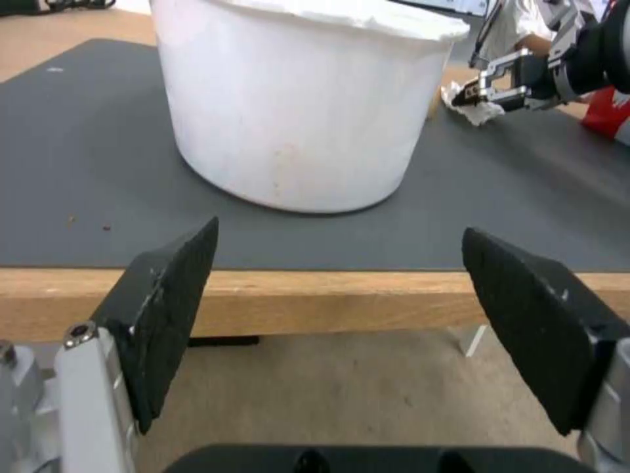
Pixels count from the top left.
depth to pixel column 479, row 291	12 centimetres
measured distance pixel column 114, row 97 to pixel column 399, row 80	28 centimetres
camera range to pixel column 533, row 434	104 centimetres
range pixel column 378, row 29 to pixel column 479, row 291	10 centimetres
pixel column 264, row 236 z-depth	20 centimetres
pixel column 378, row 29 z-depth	15 centimetres
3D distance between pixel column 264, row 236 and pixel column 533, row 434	124 centimetres
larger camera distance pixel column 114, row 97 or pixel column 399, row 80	pixel column 114, row 97
